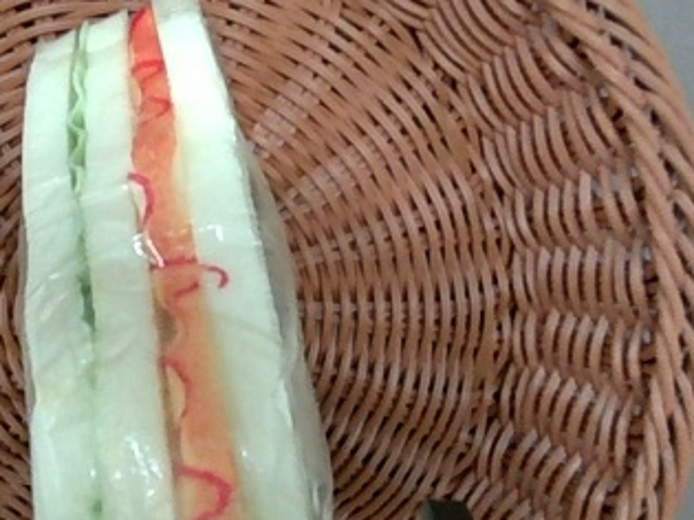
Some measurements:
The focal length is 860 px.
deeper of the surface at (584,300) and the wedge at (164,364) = The surface at (584,300)
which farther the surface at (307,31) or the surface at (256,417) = The surface at (307,31)
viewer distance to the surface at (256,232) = 17 cm
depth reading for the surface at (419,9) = 23 cm
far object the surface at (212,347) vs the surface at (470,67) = The surface at (470,67)
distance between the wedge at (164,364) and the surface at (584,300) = 13 cm
